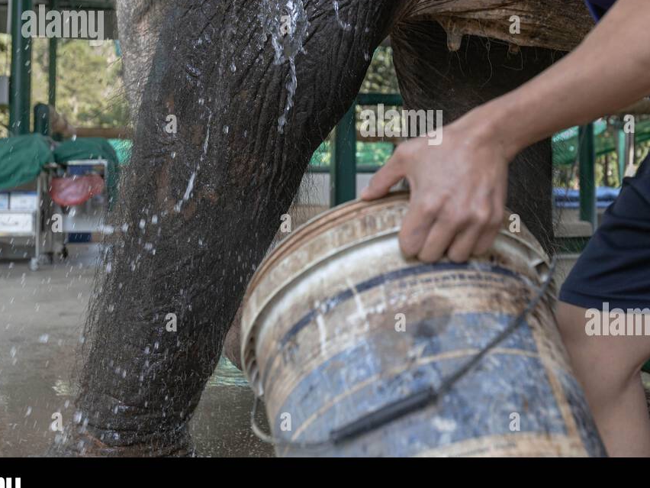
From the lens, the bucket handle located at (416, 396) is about 1.54 m away.
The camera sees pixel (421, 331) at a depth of 1.60 m.
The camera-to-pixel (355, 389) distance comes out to 1.58 m.
